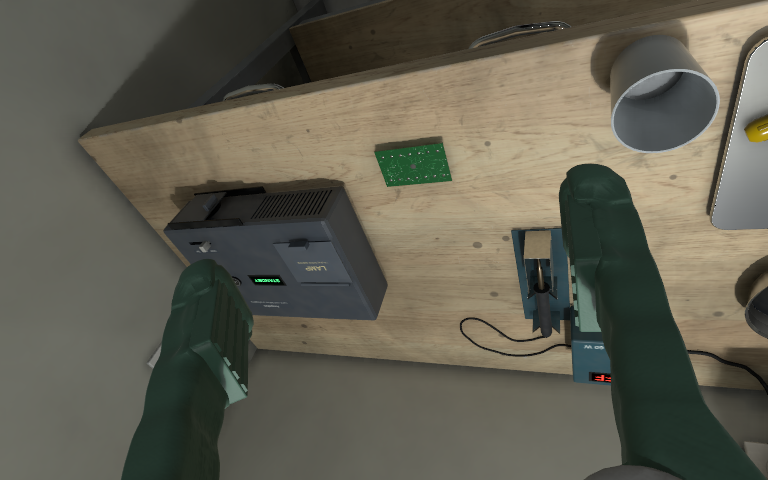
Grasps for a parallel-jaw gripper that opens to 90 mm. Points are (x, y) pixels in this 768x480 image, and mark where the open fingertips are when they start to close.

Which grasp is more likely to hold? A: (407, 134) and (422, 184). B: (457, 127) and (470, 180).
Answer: A

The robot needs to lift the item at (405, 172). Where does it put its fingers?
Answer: [[407, 133], [417, 186]]

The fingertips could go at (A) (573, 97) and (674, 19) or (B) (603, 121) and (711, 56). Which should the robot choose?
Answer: B

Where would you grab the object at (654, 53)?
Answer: [[601, 118], [720, 71]]

